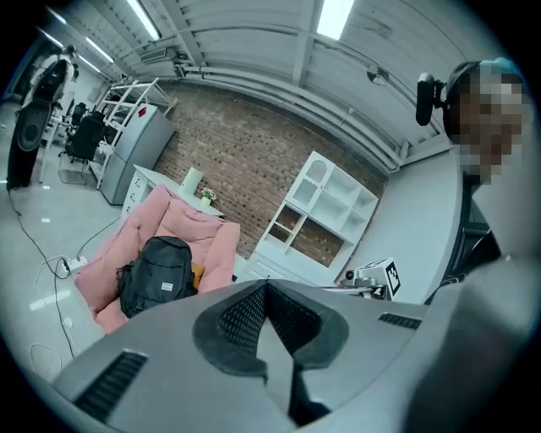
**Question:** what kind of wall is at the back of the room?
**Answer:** The back wall is exposed brick.

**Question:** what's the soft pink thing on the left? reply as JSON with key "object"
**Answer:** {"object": "armchair"}

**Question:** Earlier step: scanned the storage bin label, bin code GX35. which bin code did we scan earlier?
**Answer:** The bin code scanned earlier was GX35.

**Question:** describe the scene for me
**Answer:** It's a fisheye view of an indoor workspace with strip lights on the ceiling and a gripper in the foreground. A black backpack rests on a pink armchair, with a tall white cabinet standing against the wall behind. A person, face blurred out, is at the right edge.

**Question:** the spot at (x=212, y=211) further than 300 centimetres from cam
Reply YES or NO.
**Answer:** NO

